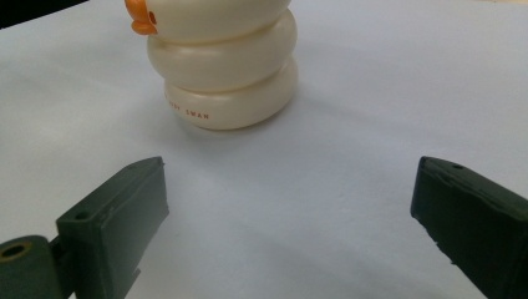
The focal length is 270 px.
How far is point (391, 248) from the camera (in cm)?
12.5
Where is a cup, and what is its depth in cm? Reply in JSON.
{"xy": [226, 69], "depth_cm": 15.4}
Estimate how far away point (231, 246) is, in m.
0.134
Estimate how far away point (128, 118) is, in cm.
21.9
